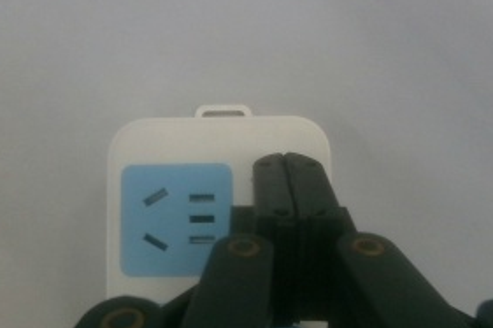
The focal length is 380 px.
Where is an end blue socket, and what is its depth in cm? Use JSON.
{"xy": [178, 218], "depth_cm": 11.8}
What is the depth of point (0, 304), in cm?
14.3
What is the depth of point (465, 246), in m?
0.149
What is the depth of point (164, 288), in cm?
11.6
